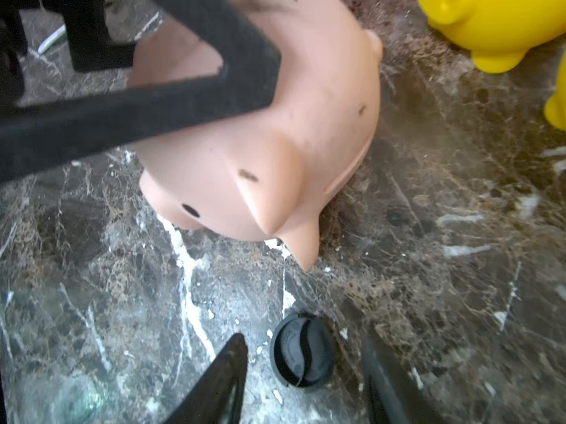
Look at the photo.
- width of the small black round plug?
a: 3.7 centimeters
b: 1.9 centimeters
c: 7.1 centimeters
- a
- Between the pale pink piggy bank and the small black round plug, what's closest to the camera?
a: the pale pink piggy bank
b: the small black round plug
- a
